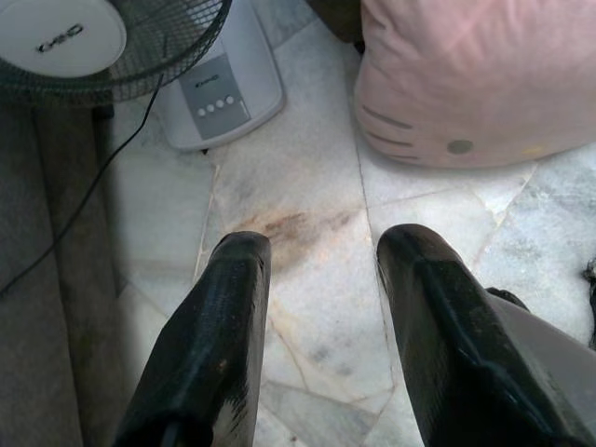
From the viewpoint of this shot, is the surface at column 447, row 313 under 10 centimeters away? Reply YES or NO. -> YES
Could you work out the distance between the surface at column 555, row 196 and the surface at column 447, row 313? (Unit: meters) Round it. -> 0.65 meters
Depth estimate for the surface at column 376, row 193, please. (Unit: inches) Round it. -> 25 inches
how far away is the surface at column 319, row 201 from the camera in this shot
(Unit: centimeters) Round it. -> 66 centimeters
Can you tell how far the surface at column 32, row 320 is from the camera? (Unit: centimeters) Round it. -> 44 centimeters
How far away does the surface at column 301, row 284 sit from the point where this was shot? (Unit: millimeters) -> 649 millimeters
